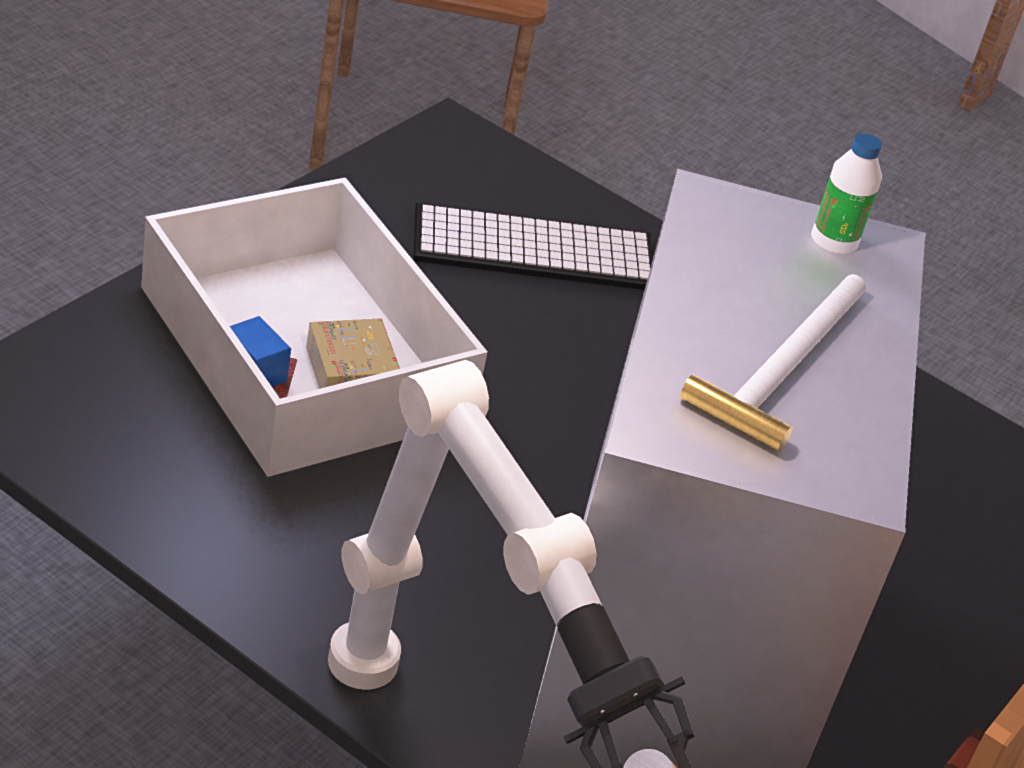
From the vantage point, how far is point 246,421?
2.478 meters

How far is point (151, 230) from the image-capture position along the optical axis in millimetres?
2615

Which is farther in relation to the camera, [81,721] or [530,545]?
[81,721]

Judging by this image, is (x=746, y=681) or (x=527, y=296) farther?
(x=527, y=296)

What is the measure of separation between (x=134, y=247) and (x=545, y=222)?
1.168 meters

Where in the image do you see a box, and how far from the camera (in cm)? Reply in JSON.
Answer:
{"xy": [349, 350], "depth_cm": 259.5}

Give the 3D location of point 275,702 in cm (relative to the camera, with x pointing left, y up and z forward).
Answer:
(36.3, -48.9, 302.6)

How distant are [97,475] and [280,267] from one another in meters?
0.494

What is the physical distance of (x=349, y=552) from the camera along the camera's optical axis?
6.985 ft

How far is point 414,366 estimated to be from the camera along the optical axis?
248.2 centimetres

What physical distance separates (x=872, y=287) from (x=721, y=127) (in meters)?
2.438

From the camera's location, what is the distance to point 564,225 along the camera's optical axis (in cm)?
294.9

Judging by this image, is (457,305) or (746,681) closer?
(746,681)

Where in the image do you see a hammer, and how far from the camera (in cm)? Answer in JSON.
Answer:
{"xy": [772, 373], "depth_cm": 194.0}

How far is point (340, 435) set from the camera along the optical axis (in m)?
2.482

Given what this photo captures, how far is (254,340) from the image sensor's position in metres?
2.555

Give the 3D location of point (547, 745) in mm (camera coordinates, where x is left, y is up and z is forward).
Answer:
(-38, -388, 2116)

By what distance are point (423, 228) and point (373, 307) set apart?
0.193 metres

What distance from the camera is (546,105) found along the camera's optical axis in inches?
175.46
